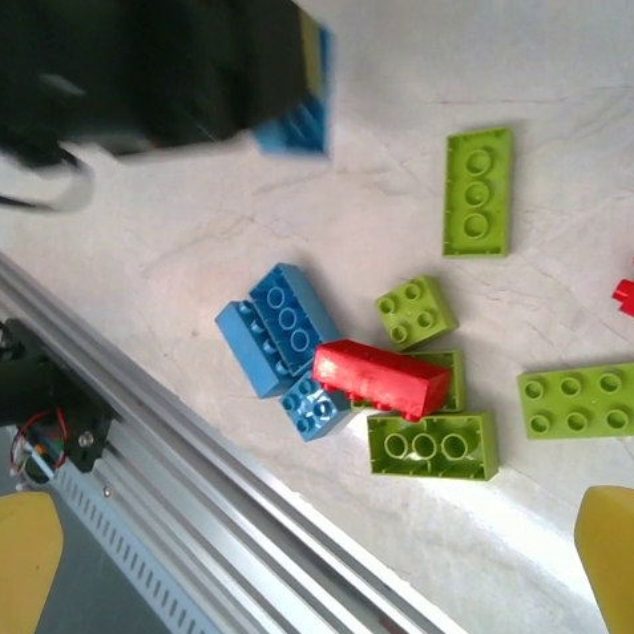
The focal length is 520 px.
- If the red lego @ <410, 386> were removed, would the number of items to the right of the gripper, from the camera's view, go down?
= yes
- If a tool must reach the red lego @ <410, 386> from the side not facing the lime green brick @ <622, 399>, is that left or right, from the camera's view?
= left
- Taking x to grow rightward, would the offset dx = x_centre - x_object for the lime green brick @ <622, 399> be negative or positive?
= negative
